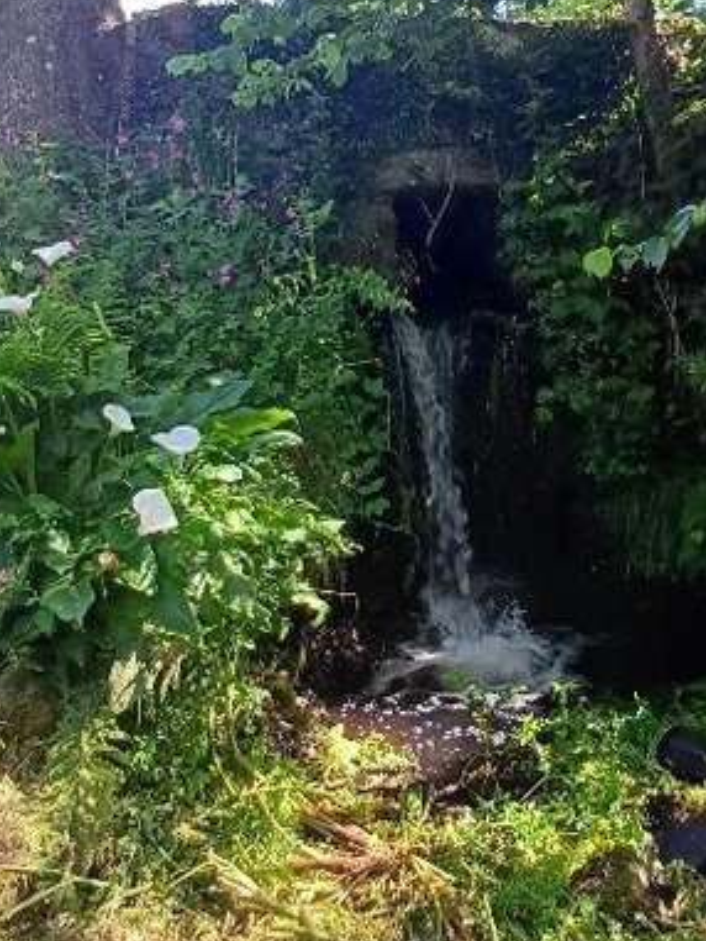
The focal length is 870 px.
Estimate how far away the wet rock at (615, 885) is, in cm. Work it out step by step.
Endpoints: (586, 860), (660, 915)
Actual span ≈ 27.4 cm
Apparent span = √((660 − 586)² + (915 − 860)²) = 92 px
Depth = focal length × actual span / apparent span = 870 × 27.4 / 92 = 259.1 cm
